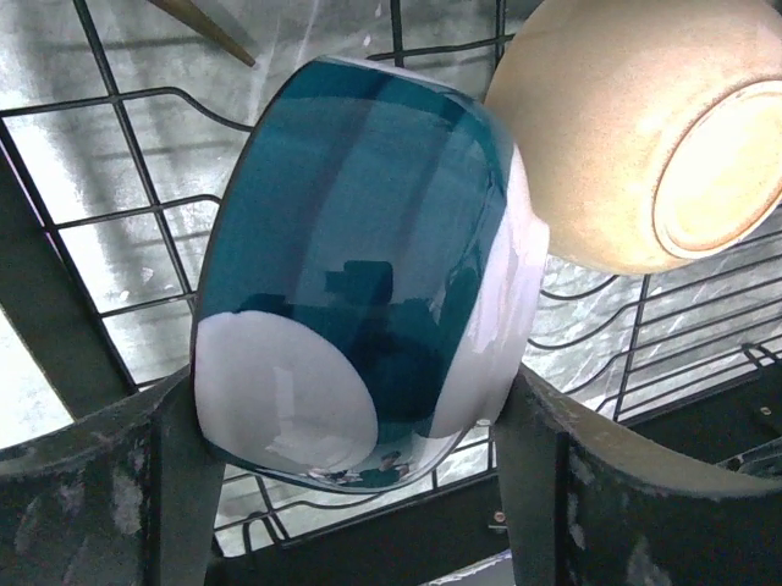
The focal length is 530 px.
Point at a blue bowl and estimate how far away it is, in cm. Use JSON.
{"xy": [375, 256], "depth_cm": 9.4}
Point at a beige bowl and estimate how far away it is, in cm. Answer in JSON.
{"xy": [649, 90], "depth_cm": 15.1}
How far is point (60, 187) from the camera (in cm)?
18.5
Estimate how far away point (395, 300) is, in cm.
9.4
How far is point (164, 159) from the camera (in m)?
0.191
